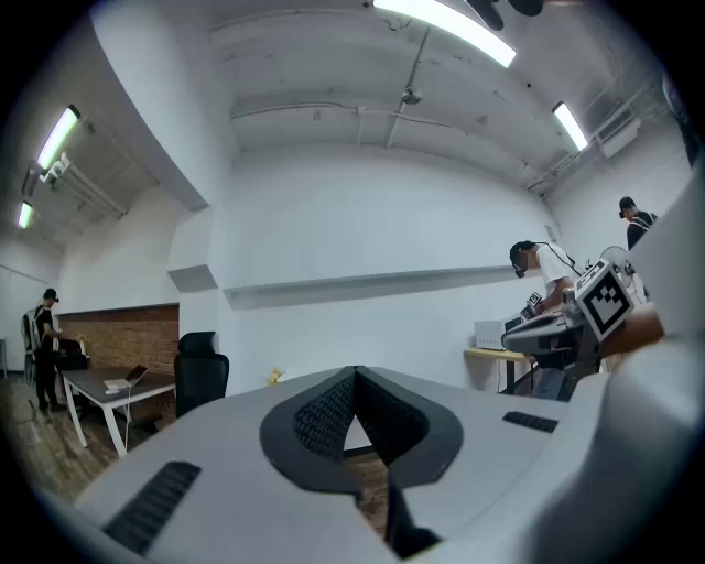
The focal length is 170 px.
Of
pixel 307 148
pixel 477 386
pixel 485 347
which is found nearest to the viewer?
pixel 485 347

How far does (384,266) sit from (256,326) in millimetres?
1123

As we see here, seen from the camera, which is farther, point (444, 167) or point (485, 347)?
point (444, 167)

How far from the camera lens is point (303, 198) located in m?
1.333

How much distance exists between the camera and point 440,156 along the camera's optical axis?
1797mm

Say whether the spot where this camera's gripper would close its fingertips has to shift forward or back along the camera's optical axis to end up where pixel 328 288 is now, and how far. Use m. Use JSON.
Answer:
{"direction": "forward", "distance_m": 1.232}

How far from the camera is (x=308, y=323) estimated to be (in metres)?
1.251

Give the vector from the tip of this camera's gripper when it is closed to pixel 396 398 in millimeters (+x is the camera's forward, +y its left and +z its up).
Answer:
(-40, -13, -3)

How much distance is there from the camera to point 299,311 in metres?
1.263

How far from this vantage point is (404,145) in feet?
5.412

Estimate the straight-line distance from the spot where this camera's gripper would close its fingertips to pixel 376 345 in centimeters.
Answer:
127.1

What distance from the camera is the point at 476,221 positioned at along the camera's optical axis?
1.597 meters

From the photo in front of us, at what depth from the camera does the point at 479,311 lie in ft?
4.964

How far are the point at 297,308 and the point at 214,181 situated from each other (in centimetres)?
132.5

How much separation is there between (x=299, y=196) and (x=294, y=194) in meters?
0.051

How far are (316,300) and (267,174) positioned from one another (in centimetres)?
131.9

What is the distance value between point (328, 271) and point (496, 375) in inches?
81.95

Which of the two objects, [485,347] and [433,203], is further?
[433,203]

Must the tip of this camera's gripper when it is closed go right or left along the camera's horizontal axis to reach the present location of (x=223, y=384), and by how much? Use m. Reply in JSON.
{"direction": "left", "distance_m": 0.787}

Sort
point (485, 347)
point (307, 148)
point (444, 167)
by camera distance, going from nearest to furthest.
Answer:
point (485, 347), point (307, 148), point (444, 167)

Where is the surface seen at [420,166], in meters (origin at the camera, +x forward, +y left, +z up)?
(1.672, -0.797, 1.373)

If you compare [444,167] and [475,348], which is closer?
[475,348]

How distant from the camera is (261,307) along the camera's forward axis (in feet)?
4.013

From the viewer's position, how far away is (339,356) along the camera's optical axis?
4.013 feet

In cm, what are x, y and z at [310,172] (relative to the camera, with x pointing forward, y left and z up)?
(142.1, 41.9, 106.8)

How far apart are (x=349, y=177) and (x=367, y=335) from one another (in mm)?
1460

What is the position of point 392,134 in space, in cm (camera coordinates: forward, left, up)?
(145.4, -43.4, 162.2)
